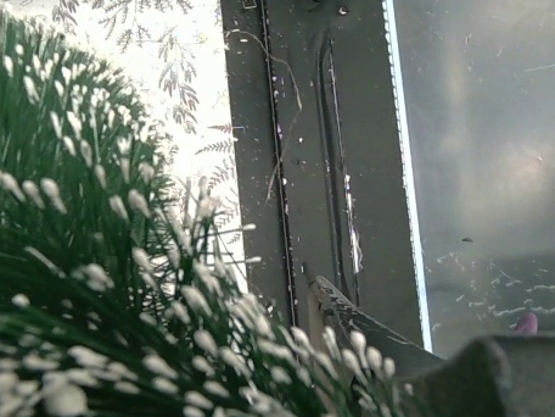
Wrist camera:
Where along the depth axis is point (318,234), counting from the camera? 45.2 cm
Where along the depth axis is point (244,239), counting from the camera? 44.4 cm
Where along the depth axis is point (390,61), counting from the camera? 47.6 cm
Where along the depth axis is point (349,239), counting from the camera? 45.5 cm
Where along the depth axis is point (282,123), counting from the camera? 45.8 cm
Where along the depth axis is point (171,94), counting from the camera? 44.8 cm
depth from camera for point (276,299) 44.3 cm
distance point (171,94) and point (276,299) 21.6 cm
